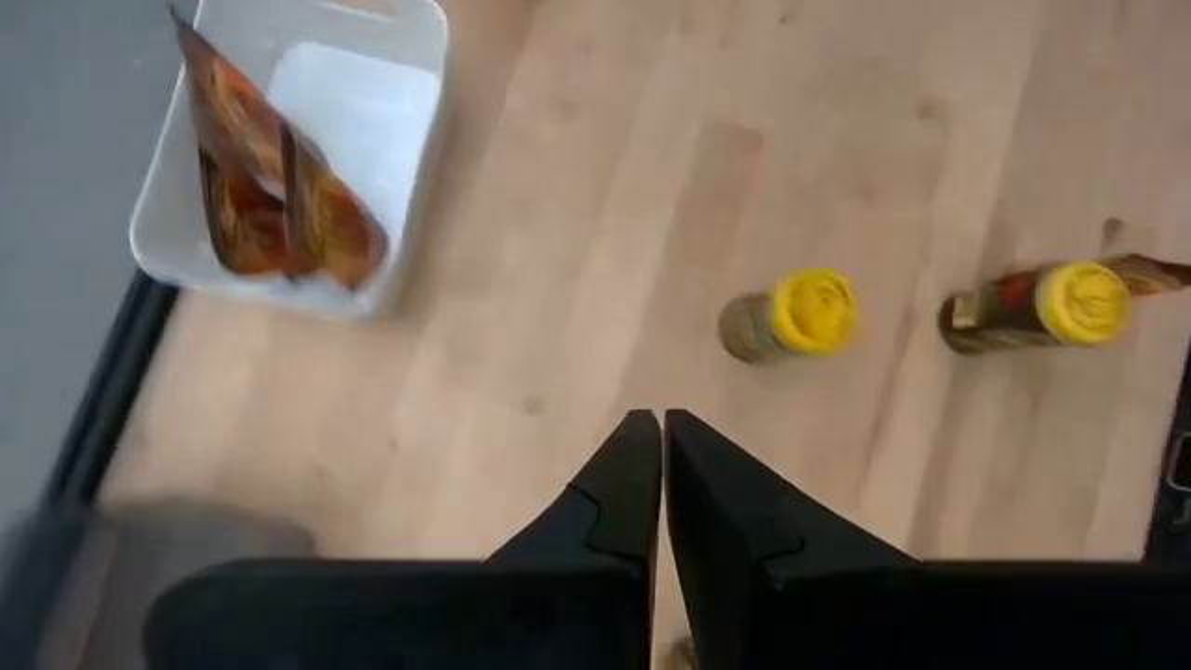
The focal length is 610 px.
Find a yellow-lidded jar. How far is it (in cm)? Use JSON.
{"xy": [795, 319], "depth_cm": 32.8}
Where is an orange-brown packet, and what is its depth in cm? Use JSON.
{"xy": [337, 233], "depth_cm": 34.0}
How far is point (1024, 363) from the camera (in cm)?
45.6
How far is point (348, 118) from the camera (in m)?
0.41
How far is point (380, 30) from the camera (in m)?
0.40
